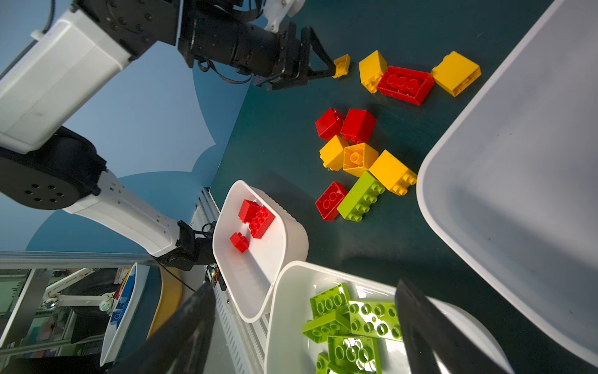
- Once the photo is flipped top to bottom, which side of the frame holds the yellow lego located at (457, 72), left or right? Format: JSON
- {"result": "right"}
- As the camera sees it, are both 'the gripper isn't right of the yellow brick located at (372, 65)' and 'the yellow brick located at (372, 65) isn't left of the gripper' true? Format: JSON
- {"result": "yes"}
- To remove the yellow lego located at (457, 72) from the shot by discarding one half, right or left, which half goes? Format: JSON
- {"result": "right"}
